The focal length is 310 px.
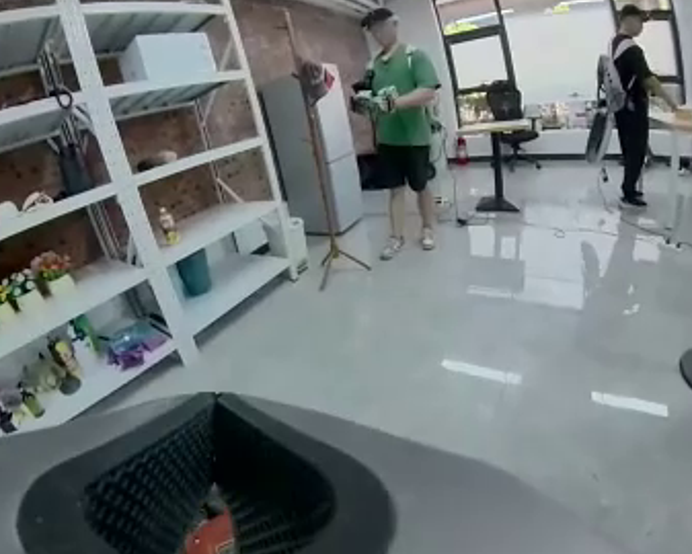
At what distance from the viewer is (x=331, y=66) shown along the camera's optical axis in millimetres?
2430

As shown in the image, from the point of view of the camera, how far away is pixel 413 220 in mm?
2893

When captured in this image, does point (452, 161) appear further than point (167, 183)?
Yes

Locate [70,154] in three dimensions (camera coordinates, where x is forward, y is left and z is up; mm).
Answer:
(811, 1016, 483)

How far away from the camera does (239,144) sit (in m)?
1.540

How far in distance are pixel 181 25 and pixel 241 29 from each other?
113.6 cm

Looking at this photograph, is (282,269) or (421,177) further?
(421,177)

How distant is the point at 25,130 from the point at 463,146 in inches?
201.35

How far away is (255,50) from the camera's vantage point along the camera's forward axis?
2352mm

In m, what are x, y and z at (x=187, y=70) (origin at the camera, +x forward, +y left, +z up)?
(1.225, 0.716, 1.059)

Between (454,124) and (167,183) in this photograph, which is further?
(454,124)

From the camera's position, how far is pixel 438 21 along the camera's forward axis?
3914 millimetres

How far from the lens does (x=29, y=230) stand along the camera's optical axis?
3.400ft

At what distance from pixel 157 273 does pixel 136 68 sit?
3.415 ft

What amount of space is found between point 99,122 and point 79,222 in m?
0.758

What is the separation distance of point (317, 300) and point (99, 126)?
1489 millimetres

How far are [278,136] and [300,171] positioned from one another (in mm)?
367

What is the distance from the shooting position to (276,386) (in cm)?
129.8

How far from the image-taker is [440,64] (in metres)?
4.205

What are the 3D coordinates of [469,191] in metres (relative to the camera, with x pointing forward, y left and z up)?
(3.459, -1.362, 0.883)

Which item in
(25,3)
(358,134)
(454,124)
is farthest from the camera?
(454,124)

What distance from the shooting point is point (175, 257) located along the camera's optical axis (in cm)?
129.3

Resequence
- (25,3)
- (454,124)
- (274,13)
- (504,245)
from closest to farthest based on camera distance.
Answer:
(25,3) → (504,245) → (274,13) → (454,124)
